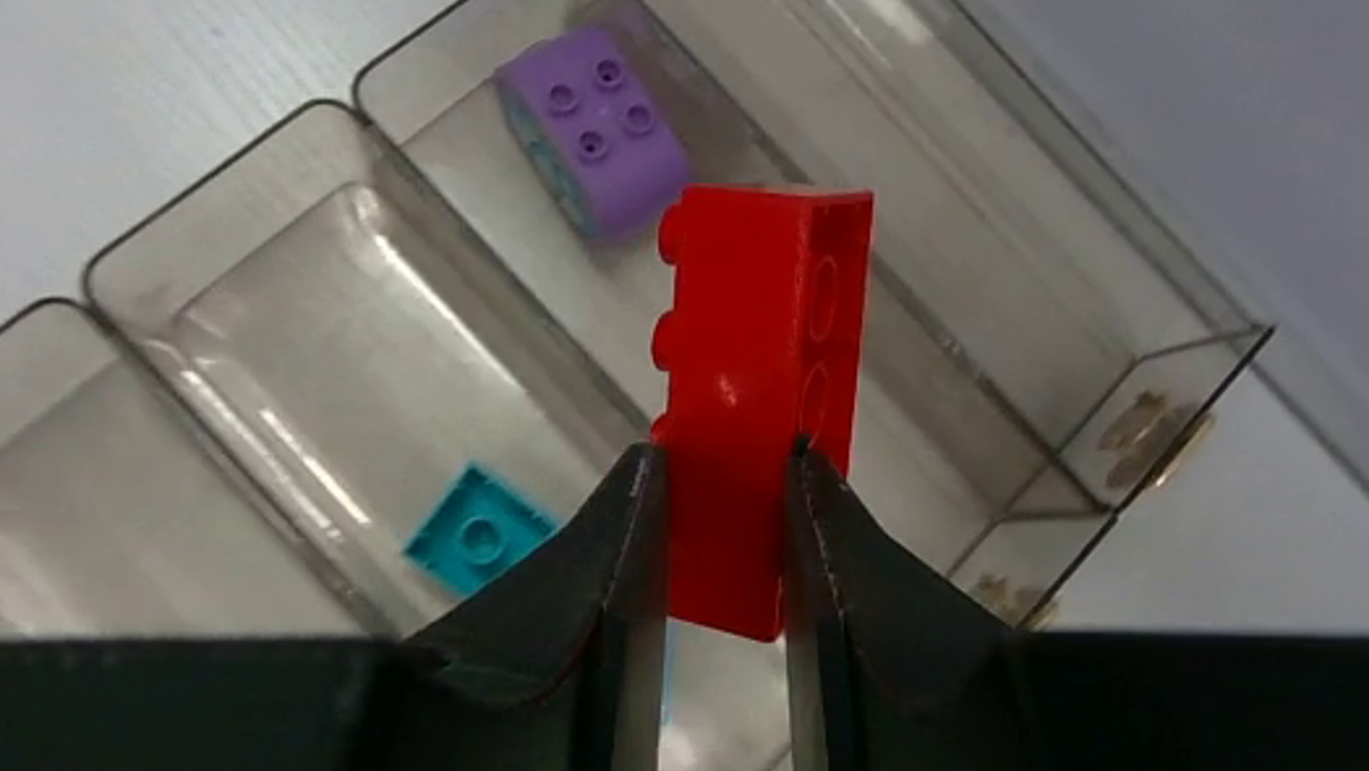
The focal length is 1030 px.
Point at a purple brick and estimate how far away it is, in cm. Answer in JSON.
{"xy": [596, 139], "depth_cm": 29.4}
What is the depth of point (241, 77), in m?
0.32
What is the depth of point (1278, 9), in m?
0.30
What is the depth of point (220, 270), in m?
0.30
